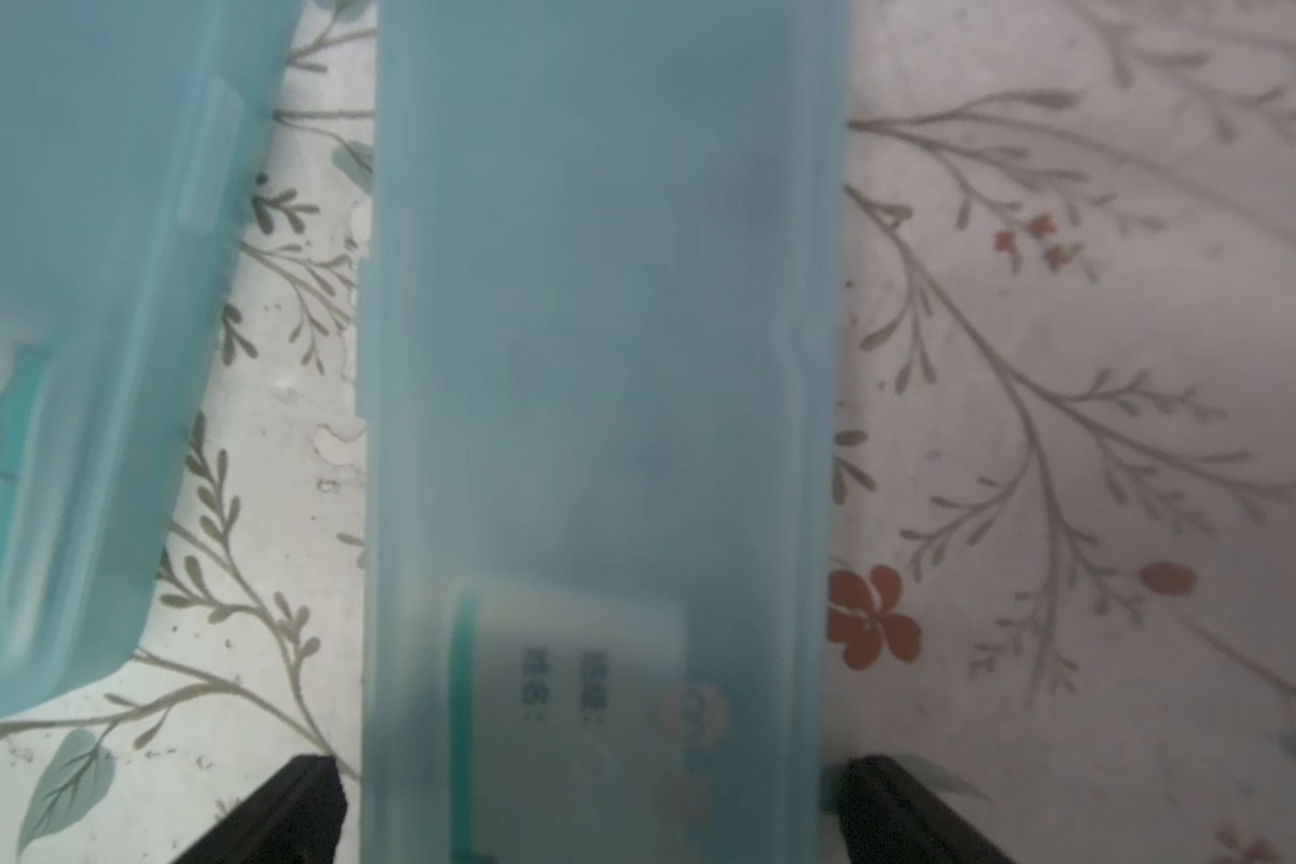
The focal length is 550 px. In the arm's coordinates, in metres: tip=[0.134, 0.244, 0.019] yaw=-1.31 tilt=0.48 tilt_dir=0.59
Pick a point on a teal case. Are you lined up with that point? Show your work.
Teal case: pixel (51, 144)
Spot straight below the gripper: (602, 761)
Gap right in the picture ≈ -0.100 m
Gap up in the picture ≈ 0.107 m
Picture right, in the arm's axes = (cos(yaw), sin(yaw)) = (cos(-1.31), sin(-1.31)) = (0.258, -0.966)
Picture up, in the arm's axes = (-sin(yaw), cos(yaw)) = (0.966, 0.258)
Move = gap right · picture right + gap up · picture up = -0.100 · (0.258, -0.966) + 0.107 · (0.966, 0.258) = (0.078, 0.124) m
Target = tip + move = (0.134, 0.244) + (0.078, 0.124) = (0.212, 0.368) m
Length of the move = √(0.078² + 0.124²) = 0.146 m
Lined up (within 0.02 m)? 0.146 ≥ 0.02, so no
